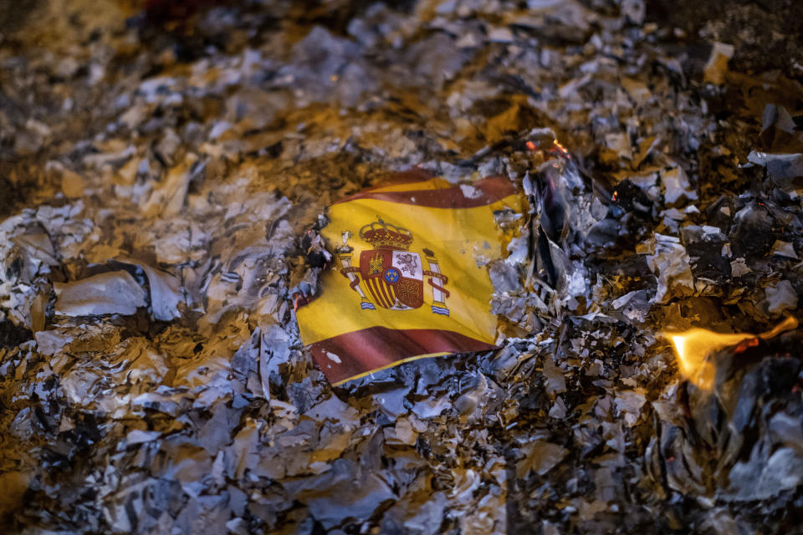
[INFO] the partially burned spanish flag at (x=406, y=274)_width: 140mm.
